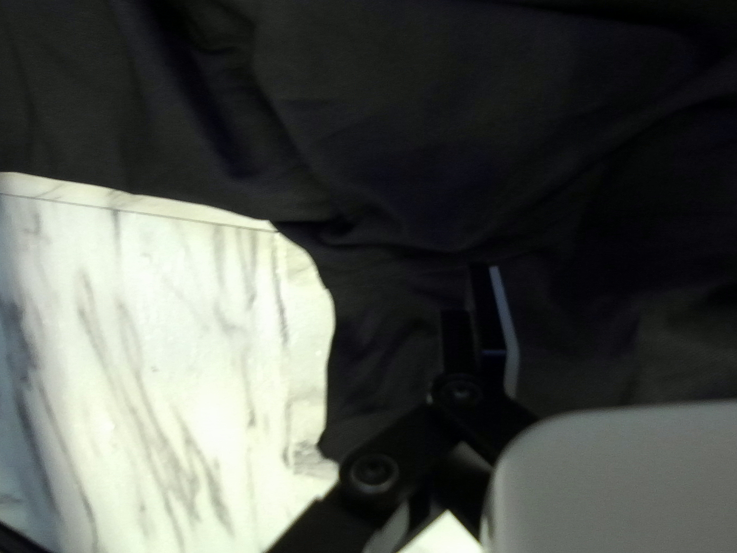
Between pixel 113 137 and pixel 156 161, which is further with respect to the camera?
pixel 113 137

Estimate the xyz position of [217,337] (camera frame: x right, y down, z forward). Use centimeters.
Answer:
(-8.4, 3.4, 32.6)

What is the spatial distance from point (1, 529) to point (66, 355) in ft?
0.799

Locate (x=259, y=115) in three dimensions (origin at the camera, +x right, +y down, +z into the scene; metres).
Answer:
(-0.044, -0.065, 0.237)

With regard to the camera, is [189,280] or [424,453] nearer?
[424,453]

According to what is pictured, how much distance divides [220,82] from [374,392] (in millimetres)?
149

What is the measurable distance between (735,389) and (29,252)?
428 mm

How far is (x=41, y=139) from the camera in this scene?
1.142 ft

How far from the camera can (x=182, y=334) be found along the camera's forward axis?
0.343 metres

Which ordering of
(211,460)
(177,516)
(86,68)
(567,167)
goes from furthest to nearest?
(177,516) → (211,460) → (86,68) → (567,167)

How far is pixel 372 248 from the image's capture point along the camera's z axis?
22.3 cm

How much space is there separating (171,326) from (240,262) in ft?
0.248

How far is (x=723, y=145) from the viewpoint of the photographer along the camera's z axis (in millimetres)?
158

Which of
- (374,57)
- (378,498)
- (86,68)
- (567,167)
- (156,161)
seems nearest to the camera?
(378,498)

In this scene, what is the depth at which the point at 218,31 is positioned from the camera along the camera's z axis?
25.1cm

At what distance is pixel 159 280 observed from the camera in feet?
1.126

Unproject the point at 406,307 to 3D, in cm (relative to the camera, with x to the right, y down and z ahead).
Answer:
(1.6, 1.3, 22.9)

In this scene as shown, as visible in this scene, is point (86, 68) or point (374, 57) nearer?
point (374, 57)

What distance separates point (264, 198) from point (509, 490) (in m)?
0.187

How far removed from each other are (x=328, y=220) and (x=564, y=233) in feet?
0.320

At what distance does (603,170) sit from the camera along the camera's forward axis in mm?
181

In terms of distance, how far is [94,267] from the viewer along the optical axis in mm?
375

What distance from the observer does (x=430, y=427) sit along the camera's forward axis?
10.4 centimetres
